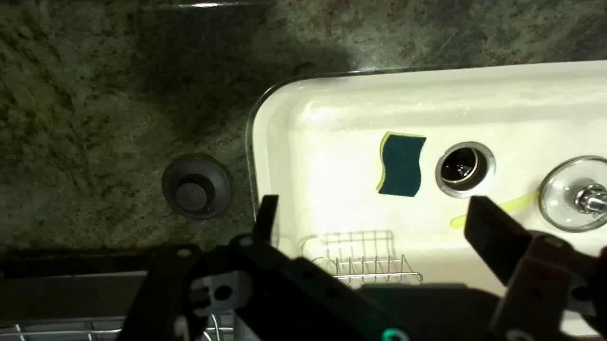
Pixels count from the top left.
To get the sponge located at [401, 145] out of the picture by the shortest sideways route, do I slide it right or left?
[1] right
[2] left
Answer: [1]
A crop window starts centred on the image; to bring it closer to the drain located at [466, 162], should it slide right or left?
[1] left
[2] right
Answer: [2]
